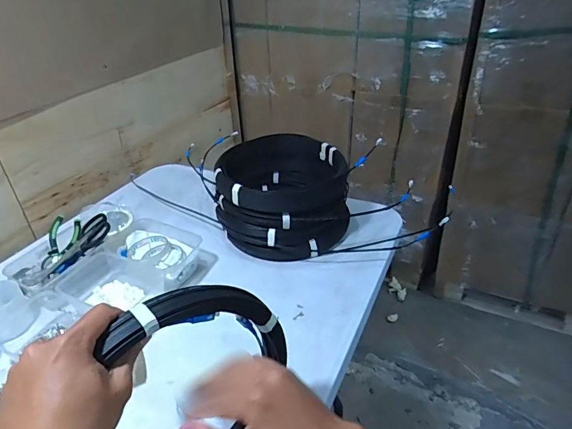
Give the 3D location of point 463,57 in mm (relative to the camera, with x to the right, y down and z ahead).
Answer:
(516, -456, 1210)

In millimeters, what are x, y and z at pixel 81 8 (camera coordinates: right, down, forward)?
(-529, -534, 1016)

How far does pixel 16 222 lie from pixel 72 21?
533 mm

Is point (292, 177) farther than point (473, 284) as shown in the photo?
No

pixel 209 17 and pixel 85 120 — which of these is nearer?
pixel 85 120

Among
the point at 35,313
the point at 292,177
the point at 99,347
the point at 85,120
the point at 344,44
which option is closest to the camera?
the point at 99,347

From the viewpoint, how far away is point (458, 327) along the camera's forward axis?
4.746 ft

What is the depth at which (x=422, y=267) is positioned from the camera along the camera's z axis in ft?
5.441

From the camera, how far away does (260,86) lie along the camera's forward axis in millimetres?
1595

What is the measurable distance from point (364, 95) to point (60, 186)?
100.7cm

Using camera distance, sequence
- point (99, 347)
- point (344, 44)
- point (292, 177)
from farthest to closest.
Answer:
point (344, 44) → point (292, 177) → point (99, 347)

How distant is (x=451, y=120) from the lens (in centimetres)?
131.6

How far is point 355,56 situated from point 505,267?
2.993 ft

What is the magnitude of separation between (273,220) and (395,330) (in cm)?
101.5

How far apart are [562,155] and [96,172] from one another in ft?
4.481

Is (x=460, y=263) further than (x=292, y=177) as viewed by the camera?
Yes

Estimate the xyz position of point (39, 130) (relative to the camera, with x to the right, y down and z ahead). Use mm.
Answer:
(-628, -213, 984)

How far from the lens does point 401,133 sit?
1422 mm

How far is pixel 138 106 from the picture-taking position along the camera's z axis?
1.249 meters

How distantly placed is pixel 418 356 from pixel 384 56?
104.5 cm

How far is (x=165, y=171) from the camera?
118.0cm

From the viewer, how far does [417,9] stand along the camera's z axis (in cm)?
122.2

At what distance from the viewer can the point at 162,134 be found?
1362 mm
